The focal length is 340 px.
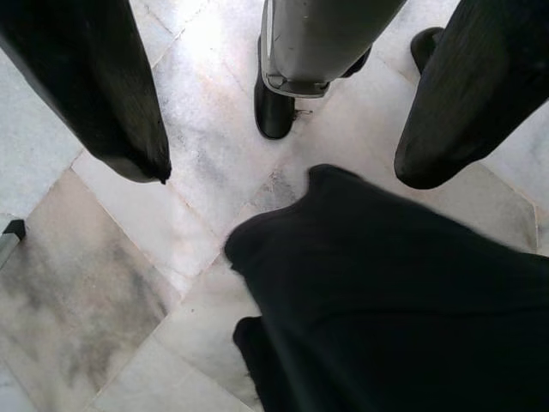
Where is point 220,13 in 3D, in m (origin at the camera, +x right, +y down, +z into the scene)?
(-0.092, -0.338, 0.574)

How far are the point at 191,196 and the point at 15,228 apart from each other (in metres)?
0.315

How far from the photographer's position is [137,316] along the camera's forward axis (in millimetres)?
626

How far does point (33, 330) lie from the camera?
2.051ft

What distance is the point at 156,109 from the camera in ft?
0.295

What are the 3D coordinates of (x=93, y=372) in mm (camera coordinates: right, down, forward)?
(-340, 299, 636)

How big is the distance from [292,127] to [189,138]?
182 millimetres

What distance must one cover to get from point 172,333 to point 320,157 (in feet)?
1.372

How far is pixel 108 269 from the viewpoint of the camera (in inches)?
24.27

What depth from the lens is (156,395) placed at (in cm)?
64.2

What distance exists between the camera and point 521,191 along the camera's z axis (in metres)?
0.622

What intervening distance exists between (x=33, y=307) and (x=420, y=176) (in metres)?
0.736

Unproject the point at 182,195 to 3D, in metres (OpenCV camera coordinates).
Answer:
(-0.164, -0.032, 0.605)

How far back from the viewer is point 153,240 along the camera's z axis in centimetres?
61.2

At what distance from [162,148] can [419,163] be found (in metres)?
0.069

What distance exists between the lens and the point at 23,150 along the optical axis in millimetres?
587

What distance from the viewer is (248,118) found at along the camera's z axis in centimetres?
59.3

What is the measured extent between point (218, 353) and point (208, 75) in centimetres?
50.0
